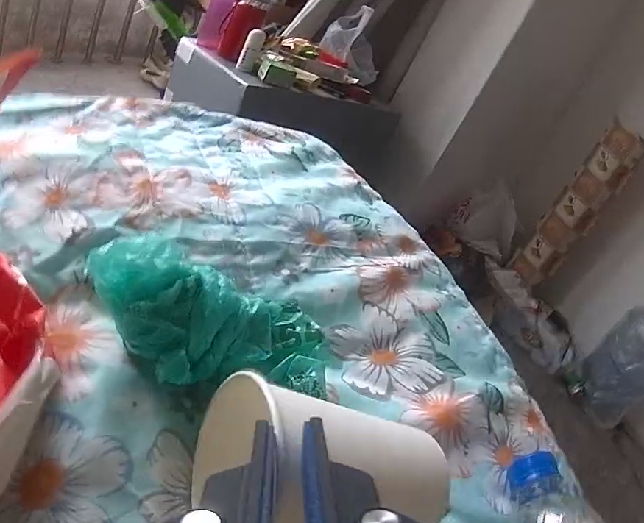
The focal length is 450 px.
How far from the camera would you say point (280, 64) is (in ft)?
3.179

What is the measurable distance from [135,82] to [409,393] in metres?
1.994

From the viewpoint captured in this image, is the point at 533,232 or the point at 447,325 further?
the point at 533,232

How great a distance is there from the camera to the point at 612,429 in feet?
4.320

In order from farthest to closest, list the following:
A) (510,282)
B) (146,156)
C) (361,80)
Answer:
(510,282) → (361,80) → (146,156)

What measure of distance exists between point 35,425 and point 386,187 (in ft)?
4.651

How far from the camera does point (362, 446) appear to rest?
0.444 feet

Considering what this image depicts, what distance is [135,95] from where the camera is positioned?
66.26 inches

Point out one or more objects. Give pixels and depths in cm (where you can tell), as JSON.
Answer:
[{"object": "crumpled green plastic bag", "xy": [193, 311], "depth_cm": 17.7}, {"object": "white paper cup", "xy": [340, 458]}]

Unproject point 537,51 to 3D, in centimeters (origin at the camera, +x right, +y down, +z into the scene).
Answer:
(68.2, -67.9, 120.4)

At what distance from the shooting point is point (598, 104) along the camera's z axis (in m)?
1.434

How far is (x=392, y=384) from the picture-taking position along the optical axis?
0.840 ft

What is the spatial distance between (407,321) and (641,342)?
1349 mm

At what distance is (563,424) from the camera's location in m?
1.197

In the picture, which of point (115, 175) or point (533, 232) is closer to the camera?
point (115, 175)

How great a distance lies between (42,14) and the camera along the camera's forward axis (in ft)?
5.023

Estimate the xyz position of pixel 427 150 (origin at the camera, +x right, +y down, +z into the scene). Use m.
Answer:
(0.333, -0.355, 1.377)

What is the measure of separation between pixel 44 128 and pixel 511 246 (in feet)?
5.248
